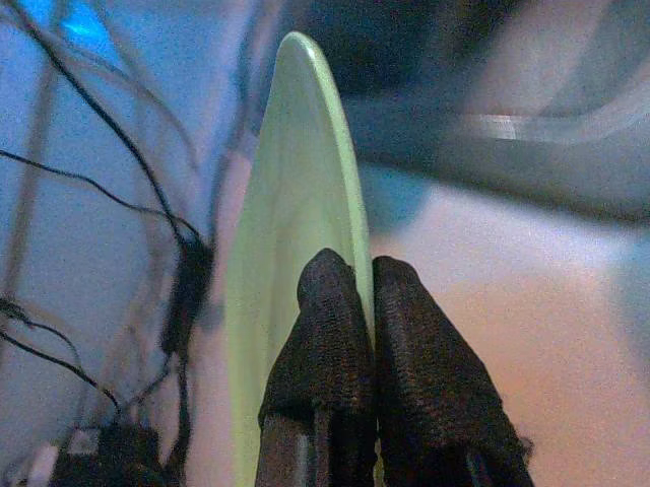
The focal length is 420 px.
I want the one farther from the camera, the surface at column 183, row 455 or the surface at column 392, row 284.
The surface at column 183, row 455
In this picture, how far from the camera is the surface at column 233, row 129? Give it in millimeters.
About 476 mm
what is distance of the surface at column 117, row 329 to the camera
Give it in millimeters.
About 517 mm
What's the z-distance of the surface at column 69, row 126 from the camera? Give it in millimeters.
About 415 mm
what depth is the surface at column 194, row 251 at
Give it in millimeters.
About 481 mm
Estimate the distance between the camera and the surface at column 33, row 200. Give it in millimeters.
About 428 mm
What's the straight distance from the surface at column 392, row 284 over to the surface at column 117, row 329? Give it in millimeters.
About 531 mm
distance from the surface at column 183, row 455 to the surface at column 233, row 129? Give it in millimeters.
About 351 mm
